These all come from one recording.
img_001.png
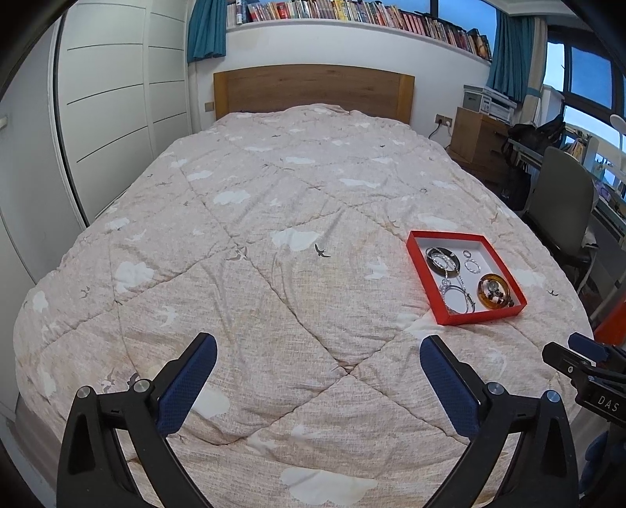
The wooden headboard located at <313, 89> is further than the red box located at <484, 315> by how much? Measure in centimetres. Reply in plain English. 113.6 cm more distance.
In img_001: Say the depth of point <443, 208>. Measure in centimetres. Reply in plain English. The camera is 61.5 cm from point <443, 208>.
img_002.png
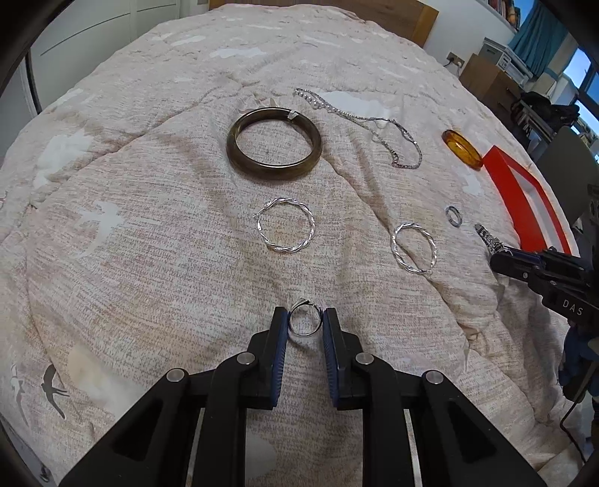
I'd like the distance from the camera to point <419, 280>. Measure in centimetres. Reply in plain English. Estimated at 14.3 cm.
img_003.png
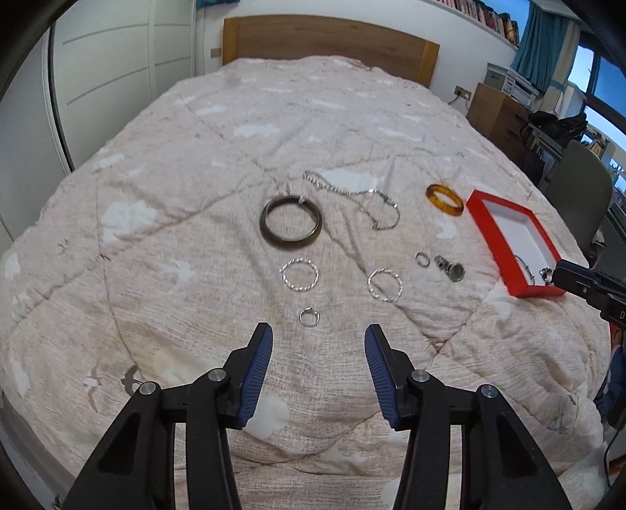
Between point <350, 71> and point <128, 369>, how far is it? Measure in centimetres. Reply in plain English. Approximately 155.0 cm.
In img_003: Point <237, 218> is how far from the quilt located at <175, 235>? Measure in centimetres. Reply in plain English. The distance is about 8.0 cm.
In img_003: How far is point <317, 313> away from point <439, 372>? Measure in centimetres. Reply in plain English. Roughly 13.6 cm.
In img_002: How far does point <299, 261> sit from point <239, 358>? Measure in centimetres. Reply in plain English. Around 7.2 cm, point to point.
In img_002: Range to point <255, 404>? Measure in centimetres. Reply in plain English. I'd say 6.2 cm.
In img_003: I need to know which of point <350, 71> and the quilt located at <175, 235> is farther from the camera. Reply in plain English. I'd go with point <350, 71>.
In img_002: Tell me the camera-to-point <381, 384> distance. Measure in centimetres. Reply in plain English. It's roughly 6.4 cm from the lens.
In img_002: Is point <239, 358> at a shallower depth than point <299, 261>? yes
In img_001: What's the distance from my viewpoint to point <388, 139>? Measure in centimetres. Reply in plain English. It's about 113.3 cm away.
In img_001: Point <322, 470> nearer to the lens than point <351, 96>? yes
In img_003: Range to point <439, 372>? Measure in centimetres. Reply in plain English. Roughly 19.9 cm from the viewpoint.
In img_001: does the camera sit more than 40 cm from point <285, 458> no
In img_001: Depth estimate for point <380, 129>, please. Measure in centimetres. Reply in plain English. About 122.4 cm.
